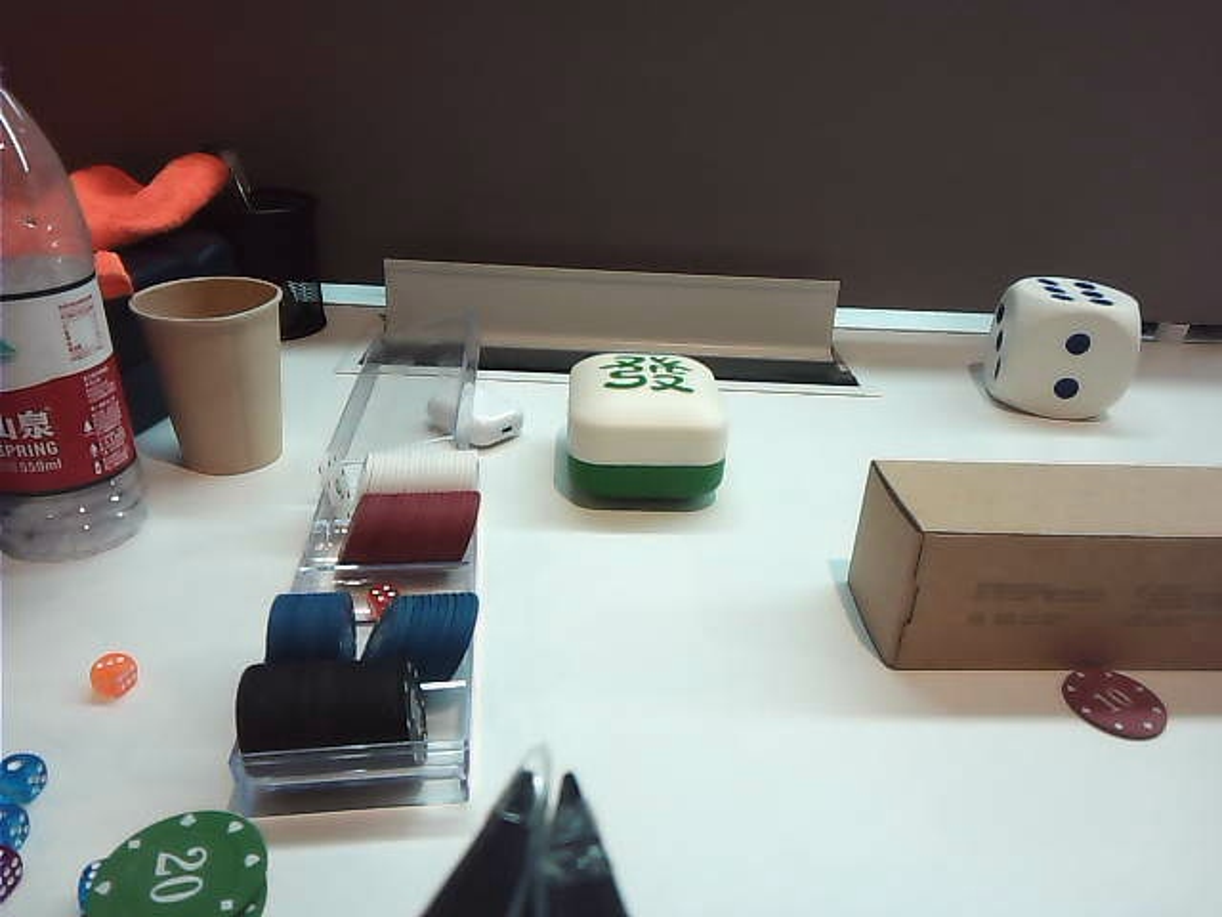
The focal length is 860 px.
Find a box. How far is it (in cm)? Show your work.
Location: (990, 564)
Edge pixels: (1034, 465), (1034, 667)
Apparent size = 667 - 465 = 202 px
Real size ≈ 8.8 cm
Depth = focal length · real size / apparent size = 860 · 8.8 / 202 = 37.5 cm
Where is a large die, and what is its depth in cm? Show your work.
Location: (1066, 335)
Edge pixels: (1049, 415), (1078, 280)
Apparent size = √((1078 - 1049)² + (415 - 280)²) = 138 px
Real size ≈ 10.0 cm
Depth = focal length · real size / apparent size = 860 · 10.0 / 138 = 62.3 cm
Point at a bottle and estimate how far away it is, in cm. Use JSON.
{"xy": [69, 469], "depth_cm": 38.8}
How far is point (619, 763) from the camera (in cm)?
31.3
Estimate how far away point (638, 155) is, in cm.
69.0
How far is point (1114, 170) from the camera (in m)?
0.697
